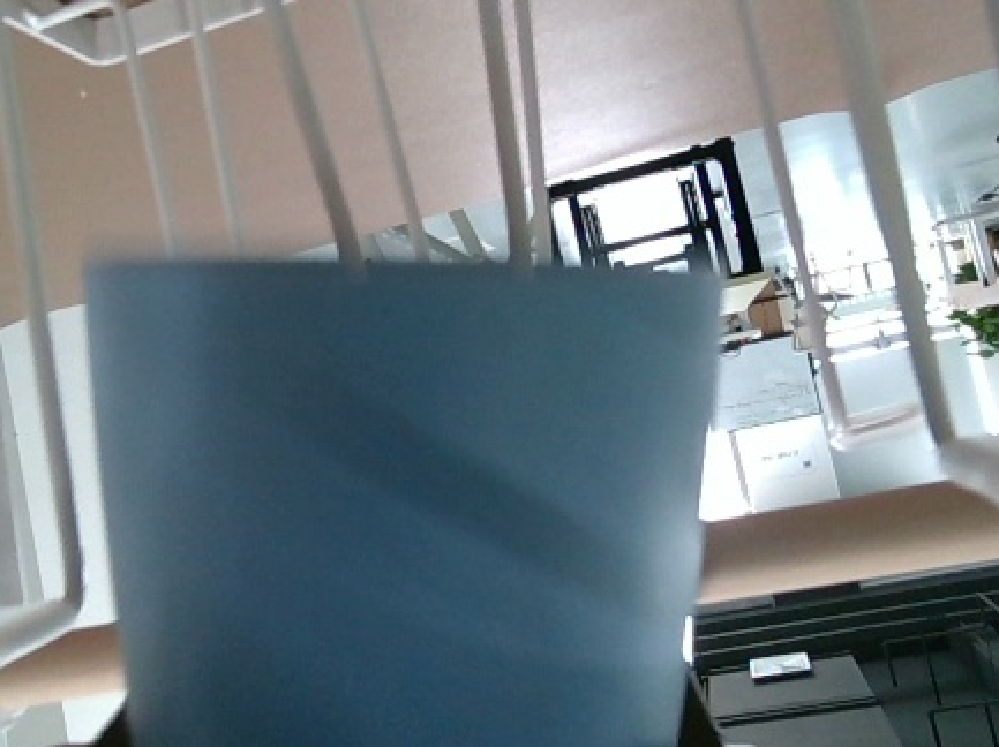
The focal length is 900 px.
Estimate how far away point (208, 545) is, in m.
0.097
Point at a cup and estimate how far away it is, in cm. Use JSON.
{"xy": [409, 584], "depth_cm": 9.5}
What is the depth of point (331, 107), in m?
0.352
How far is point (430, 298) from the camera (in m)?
0.089
